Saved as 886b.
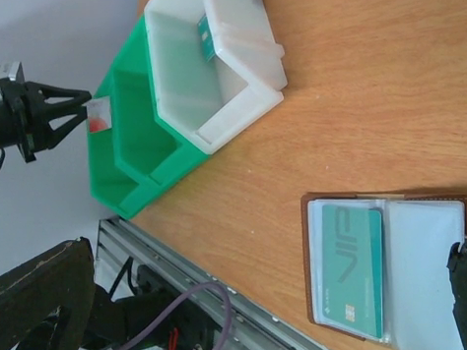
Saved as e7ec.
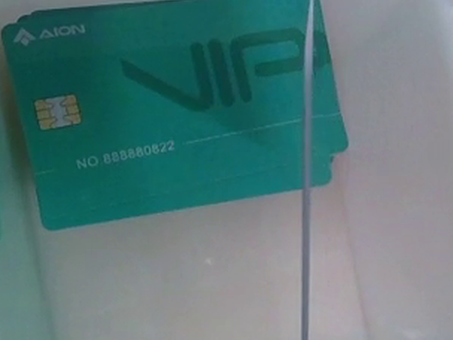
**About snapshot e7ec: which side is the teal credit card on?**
left

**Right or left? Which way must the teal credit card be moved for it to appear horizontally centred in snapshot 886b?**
left

